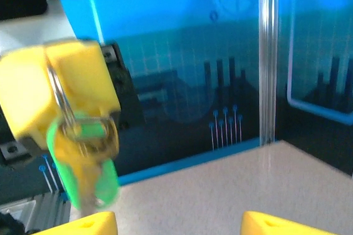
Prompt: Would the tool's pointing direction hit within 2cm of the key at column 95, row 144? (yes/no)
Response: no

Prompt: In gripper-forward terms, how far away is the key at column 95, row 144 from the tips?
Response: 20mm

